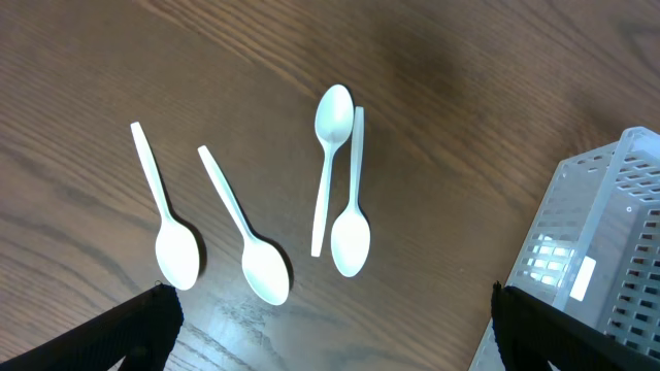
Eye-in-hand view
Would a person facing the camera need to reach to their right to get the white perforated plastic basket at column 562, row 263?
no
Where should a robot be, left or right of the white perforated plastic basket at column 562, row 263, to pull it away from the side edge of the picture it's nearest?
left
